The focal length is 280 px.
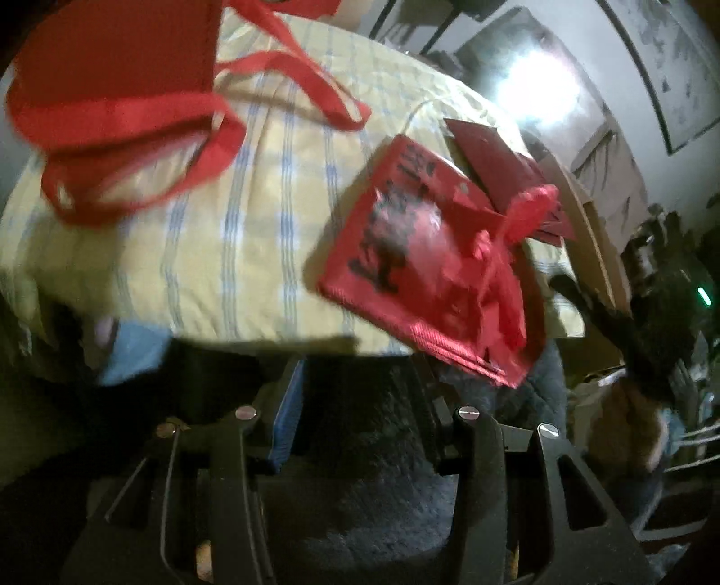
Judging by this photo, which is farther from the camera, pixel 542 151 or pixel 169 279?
pixel 542 151

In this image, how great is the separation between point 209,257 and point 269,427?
3.35 inches

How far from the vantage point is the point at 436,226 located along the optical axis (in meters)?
0.18

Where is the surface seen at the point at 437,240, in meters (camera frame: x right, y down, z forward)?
(0.055, -0.036, 0.177)

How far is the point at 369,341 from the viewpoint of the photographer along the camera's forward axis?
144mm

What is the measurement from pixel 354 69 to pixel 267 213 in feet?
0.79

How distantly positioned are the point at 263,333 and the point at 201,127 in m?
0.13

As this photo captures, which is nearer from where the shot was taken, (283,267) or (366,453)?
(283,267)

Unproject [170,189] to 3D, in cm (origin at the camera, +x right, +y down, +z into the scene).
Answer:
(-9.7, -5.6, 11.4)

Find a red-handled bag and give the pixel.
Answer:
[112,76]

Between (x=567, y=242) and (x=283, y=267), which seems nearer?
(x=283, y=267)

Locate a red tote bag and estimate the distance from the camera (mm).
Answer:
(418, 266), 164 mm

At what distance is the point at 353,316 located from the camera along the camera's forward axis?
0.470 ft

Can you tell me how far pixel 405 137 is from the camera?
20.3 cm

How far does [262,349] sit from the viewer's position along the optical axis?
12.7cm

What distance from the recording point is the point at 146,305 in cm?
10.3

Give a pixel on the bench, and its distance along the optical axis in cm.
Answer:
(252, 251), 12.9 cm

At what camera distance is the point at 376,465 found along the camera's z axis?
0.16 m

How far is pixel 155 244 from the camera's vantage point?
10.5 cm

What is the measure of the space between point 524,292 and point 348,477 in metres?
0.20
